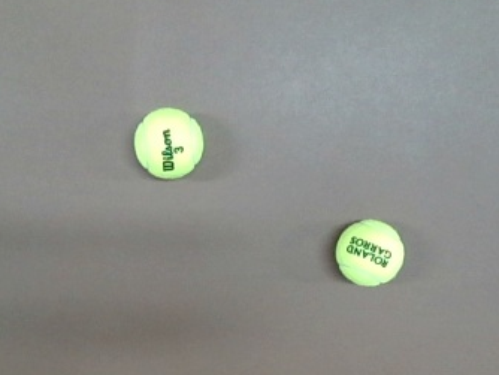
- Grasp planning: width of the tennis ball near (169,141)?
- 6.5 centimetres
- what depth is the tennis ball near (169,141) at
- 54.9 centimetres
